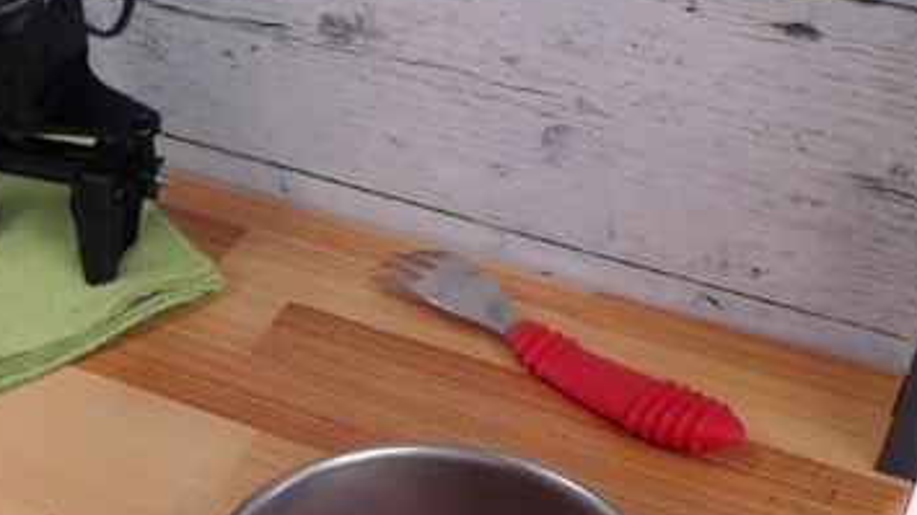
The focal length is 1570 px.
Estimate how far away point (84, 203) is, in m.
0.510
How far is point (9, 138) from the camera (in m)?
0.526
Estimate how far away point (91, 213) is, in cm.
51.3
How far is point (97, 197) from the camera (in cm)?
50.7
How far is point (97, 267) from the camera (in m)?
0.531
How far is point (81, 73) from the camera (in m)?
0.517
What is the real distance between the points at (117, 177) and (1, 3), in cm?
6.8
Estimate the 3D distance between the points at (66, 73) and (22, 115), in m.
0.027
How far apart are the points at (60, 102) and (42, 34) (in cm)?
2.3
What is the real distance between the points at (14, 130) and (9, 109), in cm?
0.7
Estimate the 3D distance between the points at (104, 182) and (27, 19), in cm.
5.5
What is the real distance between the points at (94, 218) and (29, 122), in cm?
3.7
